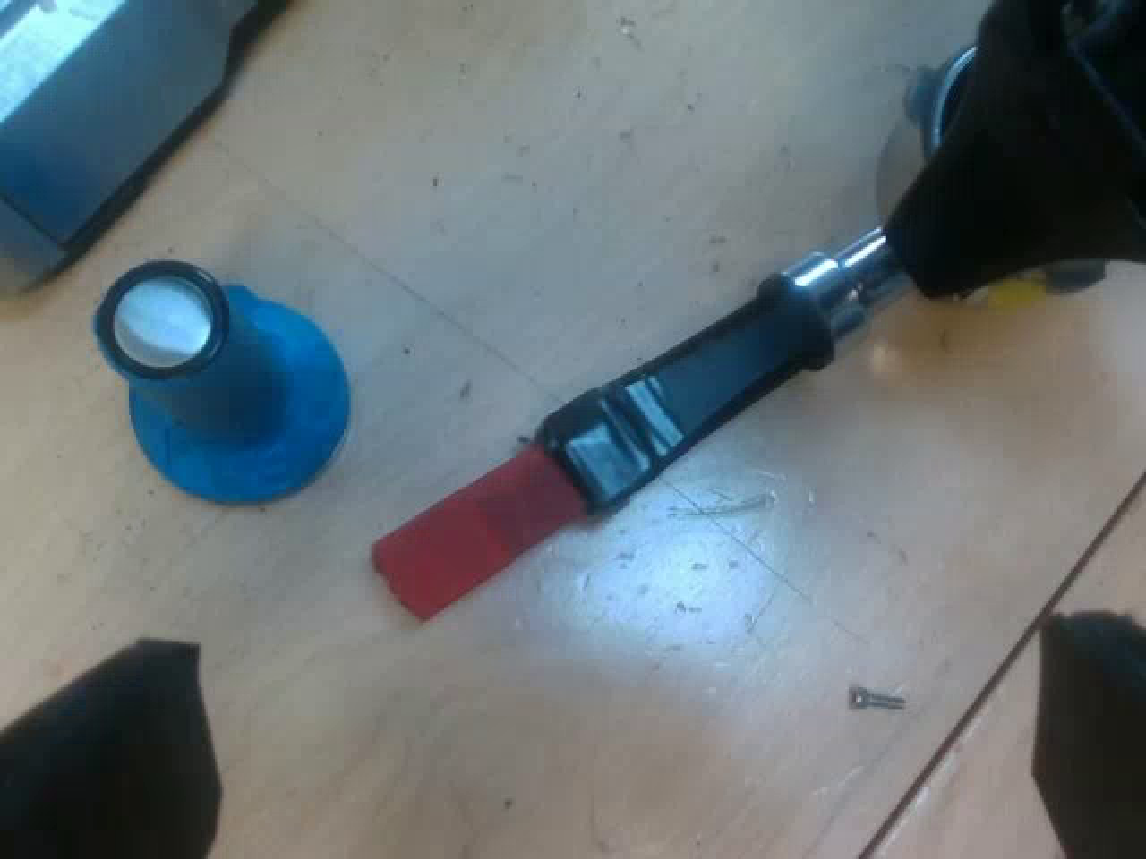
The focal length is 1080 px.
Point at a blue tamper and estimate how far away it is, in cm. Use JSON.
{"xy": [237, 380], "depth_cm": 21.9}
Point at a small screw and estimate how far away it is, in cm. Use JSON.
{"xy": [862, 698], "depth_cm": 26.7}
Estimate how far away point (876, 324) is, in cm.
28.5
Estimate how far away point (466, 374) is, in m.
0.28
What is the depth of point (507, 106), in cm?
28.9
